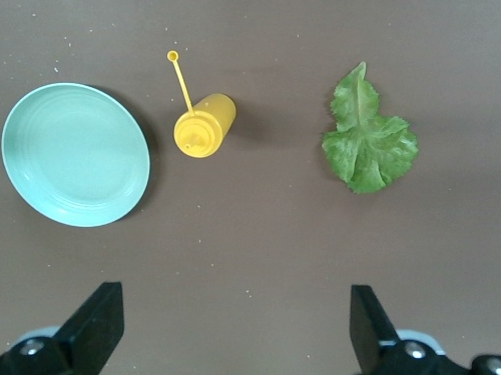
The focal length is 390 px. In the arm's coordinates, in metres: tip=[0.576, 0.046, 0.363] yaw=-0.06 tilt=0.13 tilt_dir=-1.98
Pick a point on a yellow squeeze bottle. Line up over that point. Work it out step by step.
Yellow squeeze bottle: at (201, 126)
Spot straight below the gripper: (266, 133)
Offset right in the picture ≈ -0.055 m
Offset up in the picture ≈ 0.036 m
Picture right, in the arm's axes = (cos(yaw), sin(yaw)) = (cos(-0.06), sin(-0.06)) = (0.998, -0.060)
Picture up, in the arm's axes = (-sin(yaw), cos(yaw)) = (0.060, 0.998)
Move = offset right * picture right + offset up * picture up = -0.055 * (0.998, -0.060) + 0.036 * (0.060, 0.998) = (-0.053, 0.039) m
New position = tip + move = (0.576, 0.046) + (-0.053, 0.039) = (0.523, 0.085) m
Distance to move = sqrt((-0.053)^2 + 0.039^2) = 0.066 m
Lined up before the move (within 0.02 m)? 0.066 >= 0.02, so no
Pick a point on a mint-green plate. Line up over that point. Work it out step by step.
Mint-green plate: at (73, 146)
Spot straight below the gripper: (266, 133)
Offset right in the picture ≈ -0.264 m
Offset up in the picture ≈ -0.014 m
Picture right, in the arm's axes = (cos(yaw), sin(yaw)) = (cos(-0.06), sin(-0.06)) = (0.998, -0.060)
Picture up, in the arm's axes = (-sin(yaw), cos(yaw)) = (0.060, 0.998)
Move = offset right * picture right + offset up * picture up = -0.264 * (0.998, -0.060) + (-0.014) * (0.060, 0.998) = (-0.264, 0.002) m
New position = tip + move = (0.576, 0.046) + (-0.264, 0.002) = (0.312, 0.048) m
Distance to move = sqrt((-0.264)^2 + 0.002^2) = 0.264 m
Lined up before the move (within 0.02 m)? 0.264 >= 0.02, so no
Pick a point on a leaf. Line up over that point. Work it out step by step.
Leaf: at (371, 150)
Spot straight below the gripper: (266, 133)
Offset right in the picture ≈ 0.138 m
Offset up in the picture ≈ -0.023 m
Picture right, in the arm's axes = (cos(yaw), sin(yaw)) = (cos(-0.06), sin(-0.06)) = (0.998, -0.060)
Picture up, in the arm's axes = (-sin(yaw), cos(yaw)) = (0.060, 0.998)
Move = offset right * picture right + offset up * picture up = 0.138 * (0.998, -0.060) + (-0.023) * (0.060, 0.998) = (0.136, -0.031) m
New position = tip + move = (0.576, 0.046) + (0.136, -0.031) = (0.712, 0.015) m
Distance to move = sqrt(0.136^2 + (-0.031)^2) = 0.139 m
Lined up before the move (within 0.02 m)? 0.139 >= 0.02, so no
